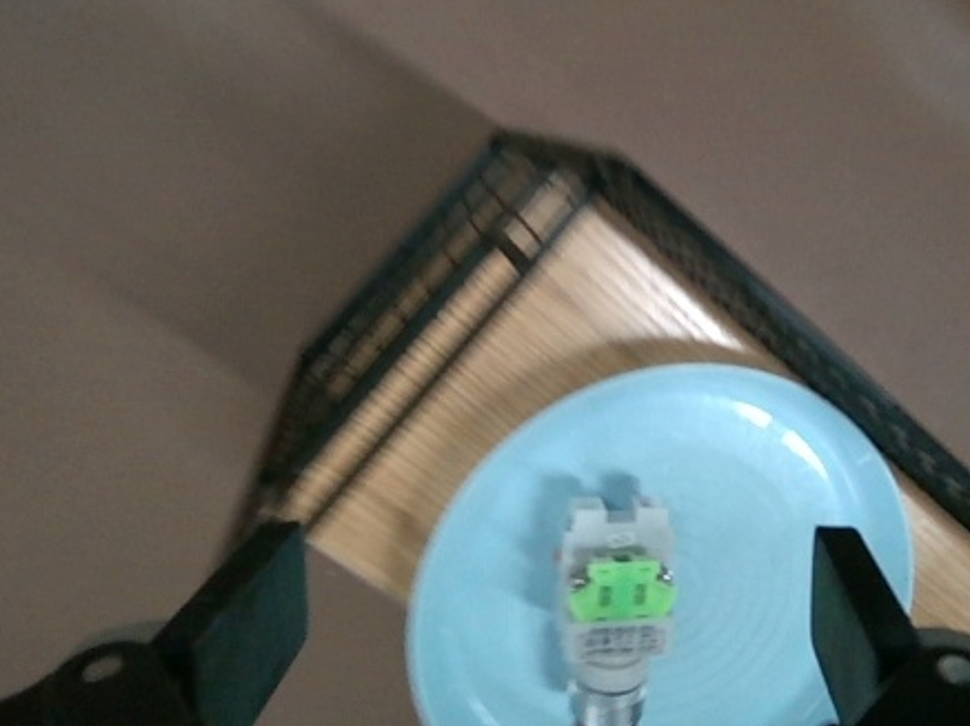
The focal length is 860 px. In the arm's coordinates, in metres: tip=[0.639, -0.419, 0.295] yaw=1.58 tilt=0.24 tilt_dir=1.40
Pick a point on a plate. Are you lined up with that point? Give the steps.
Plate: at (751, 460)
Where the gripper would land: (493, 386)
Offset right in the picture: about 0.089 m
Offset up in the picture: about -0.031 m
Picture right, in the arm's axes = (cos(yaw), sin(yaw)) = (cos(1.58), sin(1.58)) = (-0.009, 1.000)
Picture up, in the arm's axes = (-sin(yaw), cos(yaw)) = (-1.000, -0.009)
Move = offset right * picture right + offset up * picture up = 0.089 * (-0.009, 1.000) + (-0.031) * (-1.000, -0.009) = (0.030, 0.089) m
Goal = tip + move = (0.639, -0.419) + (0.030, 0.089) = (0.669, -0.330) m
Length of the move = sqrt(0.030^2 + 0.089^2) = 0.094 m
Lined up (within 0.02 m)? 0.094 >= 0.02, so no
